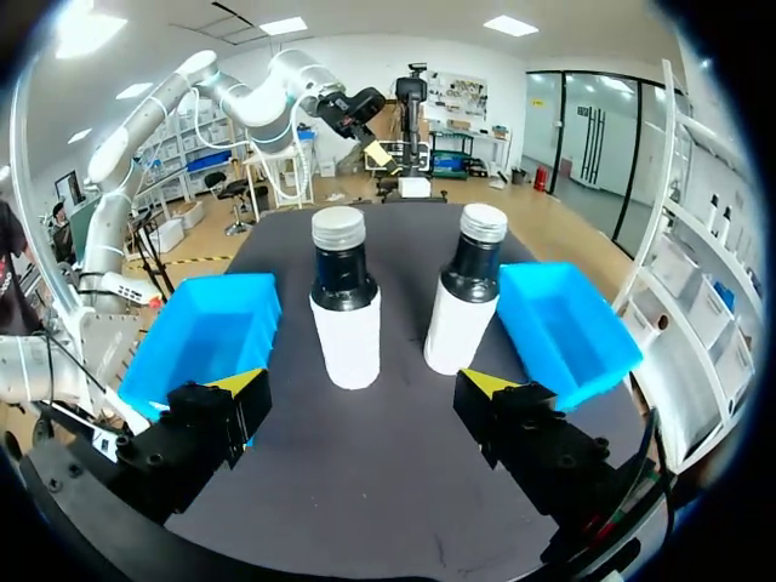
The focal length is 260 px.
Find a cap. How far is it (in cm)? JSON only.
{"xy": [337, 227], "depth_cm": 17.1}
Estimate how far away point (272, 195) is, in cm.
291.5
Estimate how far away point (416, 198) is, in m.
2.474
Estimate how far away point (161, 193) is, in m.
2.646
